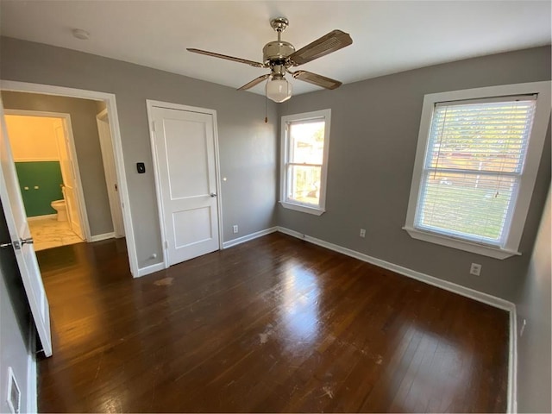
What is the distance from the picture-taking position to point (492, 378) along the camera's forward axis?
1.57m

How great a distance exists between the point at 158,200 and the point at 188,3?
2.05 m

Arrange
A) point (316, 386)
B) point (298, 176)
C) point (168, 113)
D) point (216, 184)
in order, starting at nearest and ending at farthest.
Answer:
point (316, 386) → point (168, 113) → point (216, 184) → point (298, 176)

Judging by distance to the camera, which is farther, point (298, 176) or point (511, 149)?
point (298, 176)

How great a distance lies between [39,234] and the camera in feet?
13.6

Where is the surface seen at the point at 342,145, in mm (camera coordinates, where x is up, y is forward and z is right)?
(870, 3232, 943)

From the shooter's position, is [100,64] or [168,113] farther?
[168,113]

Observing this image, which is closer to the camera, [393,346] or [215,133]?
[393,346]

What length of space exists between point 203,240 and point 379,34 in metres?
3.09

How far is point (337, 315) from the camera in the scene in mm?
2168

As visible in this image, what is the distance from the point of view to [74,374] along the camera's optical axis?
61.6 inches

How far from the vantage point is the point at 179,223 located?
3111 mm

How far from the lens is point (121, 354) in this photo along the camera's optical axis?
1731 mm

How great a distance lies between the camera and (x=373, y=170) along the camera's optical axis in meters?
2.97

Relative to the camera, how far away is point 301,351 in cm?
177

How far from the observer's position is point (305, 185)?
391cm

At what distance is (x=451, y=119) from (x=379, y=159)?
0.80m

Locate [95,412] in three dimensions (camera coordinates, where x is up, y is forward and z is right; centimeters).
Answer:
(-120, 134, -106)

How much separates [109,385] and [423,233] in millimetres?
3158

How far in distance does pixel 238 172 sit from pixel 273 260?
4.79 ft

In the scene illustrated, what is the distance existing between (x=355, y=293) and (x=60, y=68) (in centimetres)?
358

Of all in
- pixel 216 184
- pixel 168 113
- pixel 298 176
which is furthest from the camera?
pixel 298 176

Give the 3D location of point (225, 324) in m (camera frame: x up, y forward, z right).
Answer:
(-1.05, 2.04, -0.45)
